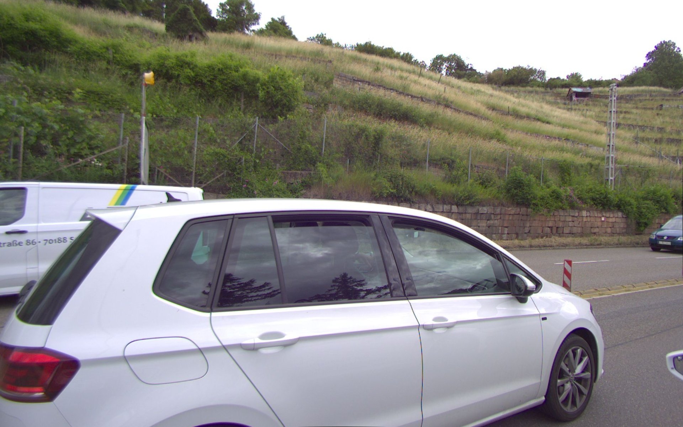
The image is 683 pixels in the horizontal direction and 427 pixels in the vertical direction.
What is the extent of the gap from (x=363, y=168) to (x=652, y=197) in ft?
61.6

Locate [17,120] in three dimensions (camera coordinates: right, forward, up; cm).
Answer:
(-818, 878, 230)

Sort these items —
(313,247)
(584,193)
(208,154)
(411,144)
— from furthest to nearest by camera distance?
(584,193) > (411,144) > (208,154) > (313,247)

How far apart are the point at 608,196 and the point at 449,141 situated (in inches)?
360

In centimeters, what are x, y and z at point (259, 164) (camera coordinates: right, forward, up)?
(-300, 1245, 176)

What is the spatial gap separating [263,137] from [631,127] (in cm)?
5359

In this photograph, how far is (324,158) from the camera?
43.6 feet

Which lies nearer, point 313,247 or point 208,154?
point 313,247

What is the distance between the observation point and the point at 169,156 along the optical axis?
10.6 meters

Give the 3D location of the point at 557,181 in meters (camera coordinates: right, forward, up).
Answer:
(11.69, 19.16, 1.82)

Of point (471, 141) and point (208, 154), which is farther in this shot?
point (471, 141)

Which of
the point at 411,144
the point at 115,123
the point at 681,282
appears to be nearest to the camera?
the point at 681,282

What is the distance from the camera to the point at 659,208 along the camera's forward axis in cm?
2071

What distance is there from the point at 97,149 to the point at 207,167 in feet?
9.67

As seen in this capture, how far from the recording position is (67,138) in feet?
30.6

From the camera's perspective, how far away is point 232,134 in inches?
528

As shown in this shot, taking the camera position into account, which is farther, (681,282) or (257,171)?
(257,171)

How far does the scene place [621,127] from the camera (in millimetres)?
45764

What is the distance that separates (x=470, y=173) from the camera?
55.2 ft

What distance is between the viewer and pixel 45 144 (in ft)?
27.7

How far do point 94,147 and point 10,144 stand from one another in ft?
6.27

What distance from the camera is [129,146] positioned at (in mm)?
10016

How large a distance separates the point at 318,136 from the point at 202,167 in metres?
4.36
